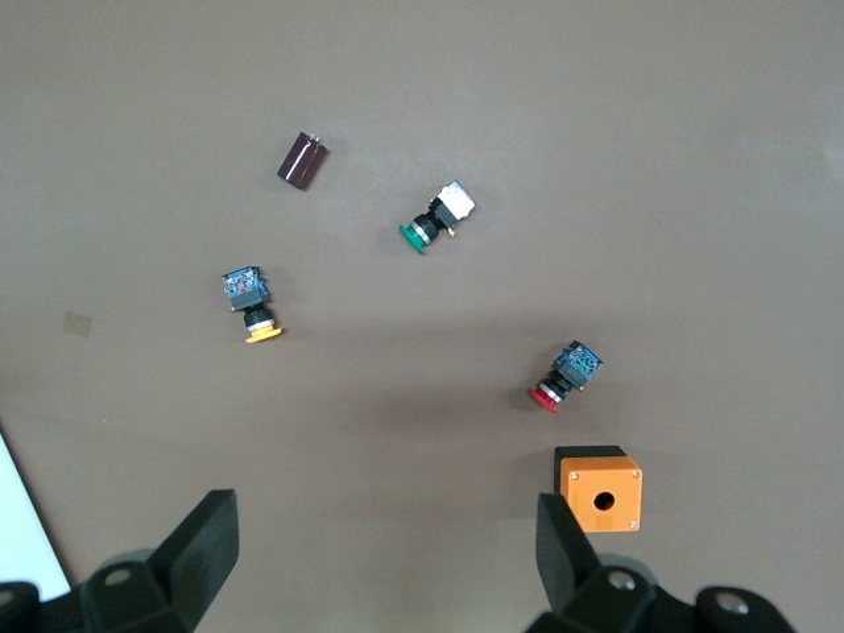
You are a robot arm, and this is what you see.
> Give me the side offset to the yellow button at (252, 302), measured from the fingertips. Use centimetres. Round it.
Left by 17cm.
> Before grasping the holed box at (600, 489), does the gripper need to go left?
Nope.
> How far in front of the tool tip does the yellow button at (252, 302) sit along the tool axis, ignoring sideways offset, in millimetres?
Roughly 380mm.
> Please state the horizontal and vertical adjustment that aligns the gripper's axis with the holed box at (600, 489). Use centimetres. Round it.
Right by 20cm, then down by 16cm.
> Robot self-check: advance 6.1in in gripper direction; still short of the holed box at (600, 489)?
Yep.
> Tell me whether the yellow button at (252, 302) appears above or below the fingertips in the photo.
Above.
